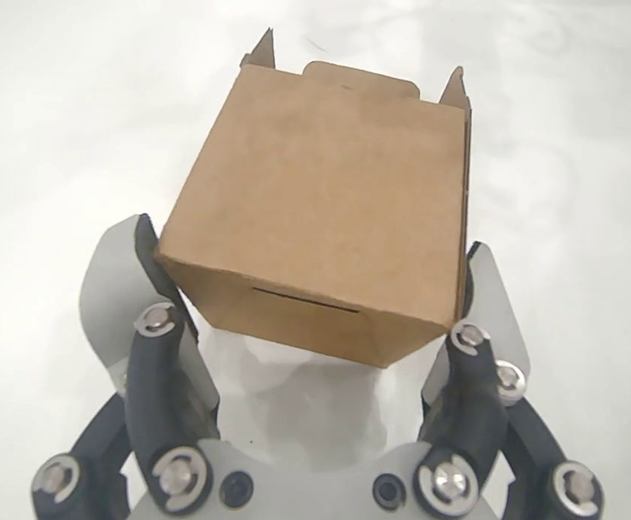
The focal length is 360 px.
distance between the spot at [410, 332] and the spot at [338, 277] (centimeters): 2.9
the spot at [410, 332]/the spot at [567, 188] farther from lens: spot at [567, 188]
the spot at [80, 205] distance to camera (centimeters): 18.9
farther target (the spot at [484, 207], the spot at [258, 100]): spot at [484, 207]
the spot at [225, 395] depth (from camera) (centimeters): 15.4
